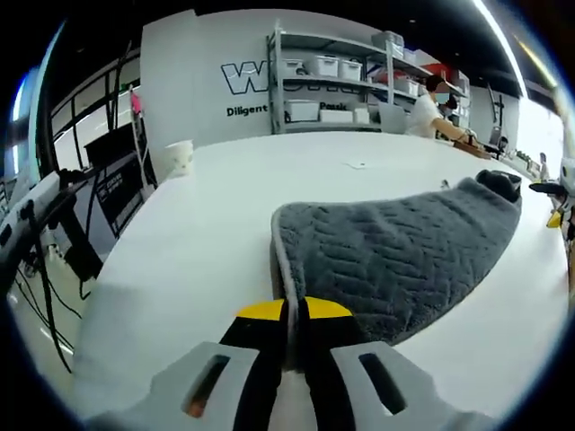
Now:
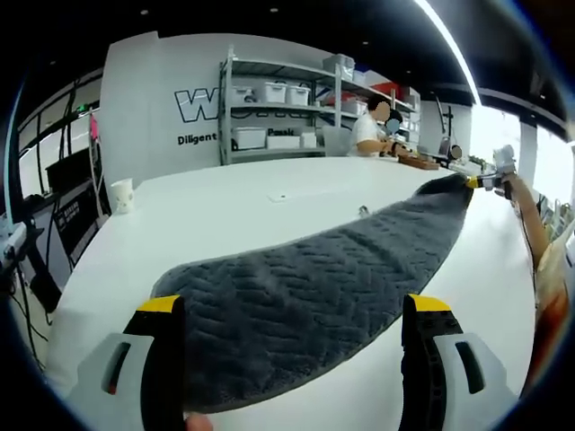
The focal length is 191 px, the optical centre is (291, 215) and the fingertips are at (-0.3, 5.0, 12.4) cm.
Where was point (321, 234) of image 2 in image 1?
[418, 197]
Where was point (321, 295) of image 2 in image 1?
[435, 244]
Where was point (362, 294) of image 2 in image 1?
[463, 248]
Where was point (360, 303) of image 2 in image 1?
[463, 254]
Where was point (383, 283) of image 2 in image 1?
[475, 242]
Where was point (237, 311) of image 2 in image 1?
[369, 252]
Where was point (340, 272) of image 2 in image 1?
[443, 228]
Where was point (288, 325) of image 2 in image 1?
[417, 267]
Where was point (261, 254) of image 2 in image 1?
[373, 205]
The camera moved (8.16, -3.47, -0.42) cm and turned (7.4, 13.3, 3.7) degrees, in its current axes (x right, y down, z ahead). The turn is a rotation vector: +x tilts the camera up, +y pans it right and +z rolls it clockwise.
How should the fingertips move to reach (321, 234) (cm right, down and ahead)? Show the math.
Match in image 1: (418, 197)
Lens distortion: too large to triangulate
Depth ≈ 28.7 cm
Right of the camera = (x - centre x) · depth / focal length = (321 - 291) · 28.7 / 191 = 4.5 cm
Down from the camera = (y - centre y) · depth / focal length = (234 - 215) · 28.7 / 191 = 2.9 cm
Offset = (right, down, depth) - fingertips = (4.5, 2.9, 28.7) - (-0.3, 5.0, 12.4) = (4.8, -2.1, 16.3) cm
Between the fingers? no
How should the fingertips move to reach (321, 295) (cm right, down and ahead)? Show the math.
Match in image 1: (435, 244)
Lens distortion: too large to triangulate
Depth ≈ 17.6 cm
Right of the camera ≈ 3.0 cm
Down from the camera ≈ 8.0 cm
Offset = (right, down, depth) - fingertips = (3.0, 8.0, 17.6) - (-0.3, 5.0, 12.4) = (3.3, 3.0, 5.2) cm
Between the fingers? no
